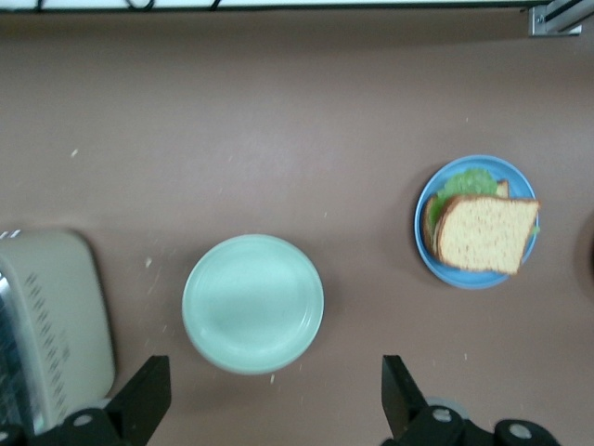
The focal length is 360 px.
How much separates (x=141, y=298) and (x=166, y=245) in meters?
0.085

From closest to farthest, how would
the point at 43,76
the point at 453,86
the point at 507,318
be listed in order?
the point at 43,76
the point at 453,86
the point at 507,318

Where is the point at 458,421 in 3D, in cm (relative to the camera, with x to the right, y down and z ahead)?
(4.5, 5.5, 10.1)

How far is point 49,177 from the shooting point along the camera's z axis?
0.488m

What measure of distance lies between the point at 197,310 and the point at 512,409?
0.542 m

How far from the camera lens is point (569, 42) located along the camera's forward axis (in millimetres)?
552

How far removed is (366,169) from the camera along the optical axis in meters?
0.537

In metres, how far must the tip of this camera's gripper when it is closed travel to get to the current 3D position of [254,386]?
0.425

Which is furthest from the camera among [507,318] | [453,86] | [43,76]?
[507,318]

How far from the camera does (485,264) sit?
1.688 feet

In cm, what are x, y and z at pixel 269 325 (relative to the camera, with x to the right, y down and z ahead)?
(-4.5, 14.6, 53.2)

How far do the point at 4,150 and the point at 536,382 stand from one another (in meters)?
0.882

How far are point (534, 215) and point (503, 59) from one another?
24.3cm

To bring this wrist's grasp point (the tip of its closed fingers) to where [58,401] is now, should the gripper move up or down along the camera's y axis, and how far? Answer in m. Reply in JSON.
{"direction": "down", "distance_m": 0.118}

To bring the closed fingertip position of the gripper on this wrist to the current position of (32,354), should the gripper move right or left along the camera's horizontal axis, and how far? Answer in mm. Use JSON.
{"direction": "left", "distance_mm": 244}

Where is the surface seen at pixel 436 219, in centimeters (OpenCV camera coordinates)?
(19.9, -1.0, 52.2)

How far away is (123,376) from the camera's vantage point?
522 millimetres

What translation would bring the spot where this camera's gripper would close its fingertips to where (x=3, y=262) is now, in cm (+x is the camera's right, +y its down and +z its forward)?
(-26.7, -2.9, 16.9)

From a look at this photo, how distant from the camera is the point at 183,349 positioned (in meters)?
0.528

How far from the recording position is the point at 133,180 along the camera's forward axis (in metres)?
0.501

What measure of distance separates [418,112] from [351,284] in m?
0.278

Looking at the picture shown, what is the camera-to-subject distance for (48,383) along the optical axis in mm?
355

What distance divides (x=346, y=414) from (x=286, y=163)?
1.316 ft

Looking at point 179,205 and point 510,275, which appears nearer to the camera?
point 179,205

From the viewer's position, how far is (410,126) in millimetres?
539

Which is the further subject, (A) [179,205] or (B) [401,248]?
(B) [401,248]

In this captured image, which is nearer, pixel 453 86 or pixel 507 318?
pixel 453 86
